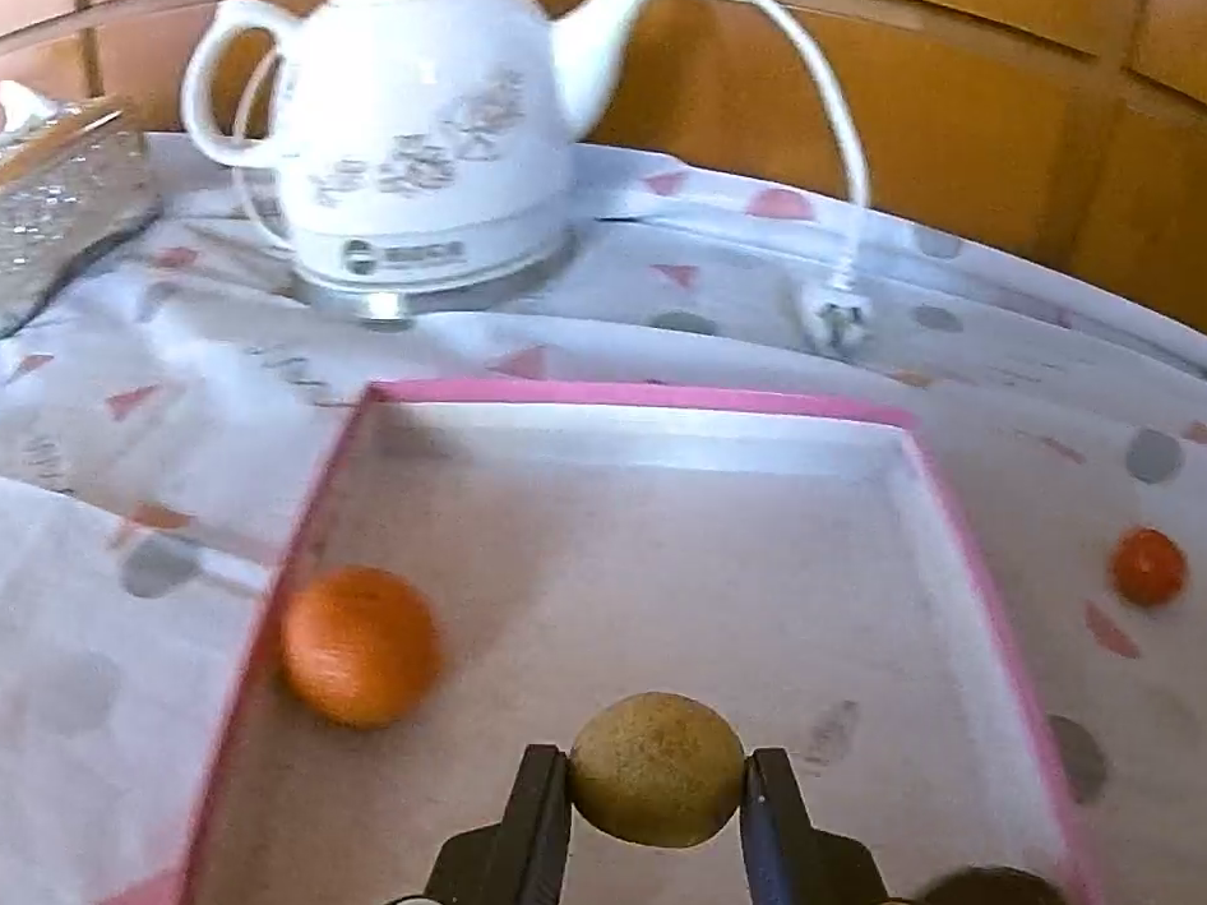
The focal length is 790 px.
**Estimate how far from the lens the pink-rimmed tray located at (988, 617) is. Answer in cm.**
Roughly 19.4 cm.

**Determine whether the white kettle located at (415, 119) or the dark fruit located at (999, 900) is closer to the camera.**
The dark fruit.

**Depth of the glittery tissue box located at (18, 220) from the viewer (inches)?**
Roughly 12.0 in.

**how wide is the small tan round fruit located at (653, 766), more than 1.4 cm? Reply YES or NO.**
YES.

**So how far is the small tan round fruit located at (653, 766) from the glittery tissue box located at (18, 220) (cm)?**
Roughly 46.5 cm.

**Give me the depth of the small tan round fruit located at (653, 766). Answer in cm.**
Roughly 11.0 cm.

